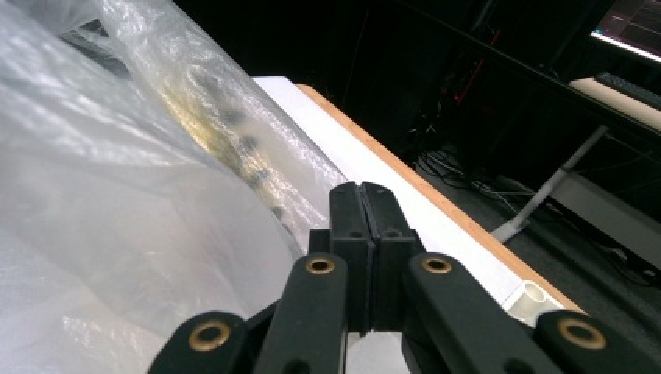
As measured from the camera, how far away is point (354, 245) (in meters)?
0.08

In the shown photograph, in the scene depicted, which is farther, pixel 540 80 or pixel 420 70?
pixel 420 70

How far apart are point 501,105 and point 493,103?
7.1cm

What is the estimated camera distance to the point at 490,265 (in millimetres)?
398

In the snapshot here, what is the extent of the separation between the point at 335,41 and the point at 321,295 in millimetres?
1419

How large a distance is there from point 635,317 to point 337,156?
1691 millimetres

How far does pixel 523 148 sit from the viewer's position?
1.89 m

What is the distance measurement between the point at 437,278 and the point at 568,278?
1.80 meters

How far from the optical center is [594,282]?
1.51m

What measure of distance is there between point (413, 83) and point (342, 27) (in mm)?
410

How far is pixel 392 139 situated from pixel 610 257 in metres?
1.26

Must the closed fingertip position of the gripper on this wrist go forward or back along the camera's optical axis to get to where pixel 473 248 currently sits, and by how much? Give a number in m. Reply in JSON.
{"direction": "forward", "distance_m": 0.300}

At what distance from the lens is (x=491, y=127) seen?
1619 mm

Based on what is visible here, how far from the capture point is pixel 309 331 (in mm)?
54

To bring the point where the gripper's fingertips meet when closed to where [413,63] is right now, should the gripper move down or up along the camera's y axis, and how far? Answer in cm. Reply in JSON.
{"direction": "up", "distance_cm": 53.9}

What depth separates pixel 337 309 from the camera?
2.30 inches

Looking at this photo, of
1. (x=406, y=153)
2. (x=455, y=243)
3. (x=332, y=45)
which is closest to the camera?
(x=455, y=243)

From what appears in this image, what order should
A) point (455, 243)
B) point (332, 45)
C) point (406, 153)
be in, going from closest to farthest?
point (455, 243) → point (332, 45) → point (406, 153)

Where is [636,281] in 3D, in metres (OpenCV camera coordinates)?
(1.468, 0.452, 1.611)

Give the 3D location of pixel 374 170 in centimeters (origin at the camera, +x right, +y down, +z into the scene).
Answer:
(6.3, -2.2, 47.2)

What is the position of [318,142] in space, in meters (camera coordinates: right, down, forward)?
(-0.016, -0.063, 0.483)

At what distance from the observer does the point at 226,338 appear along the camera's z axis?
0.06m

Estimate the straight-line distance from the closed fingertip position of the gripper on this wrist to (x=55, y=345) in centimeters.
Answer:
22.2

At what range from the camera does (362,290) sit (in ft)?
0.26

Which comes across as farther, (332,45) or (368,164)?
(332,45)

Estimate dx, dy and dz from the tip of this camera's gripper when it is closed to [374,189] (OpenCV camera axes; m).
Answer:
(0.007, -0.006, 0.005)
